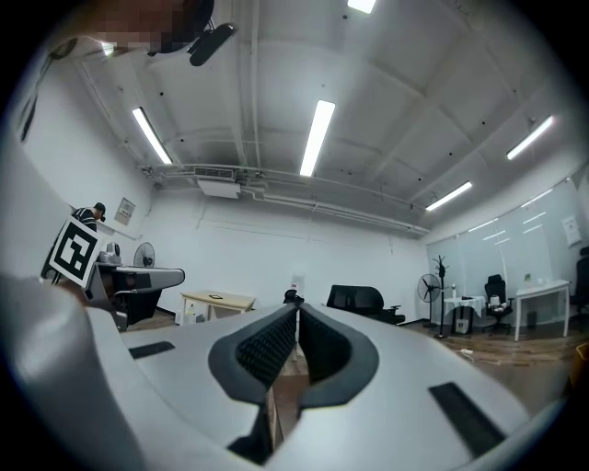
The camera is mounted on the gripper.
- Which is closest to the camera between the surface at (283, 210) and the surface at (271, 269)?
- The nearer one is the surface at (271, 269).
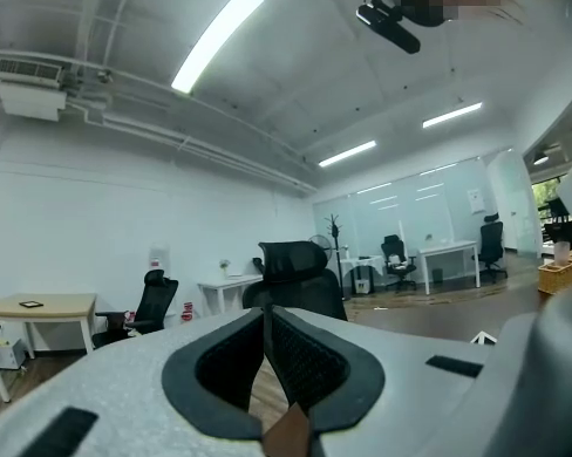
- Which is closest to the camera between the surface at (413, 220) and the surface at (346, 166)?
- The nearer one is the surface at (413, 220).
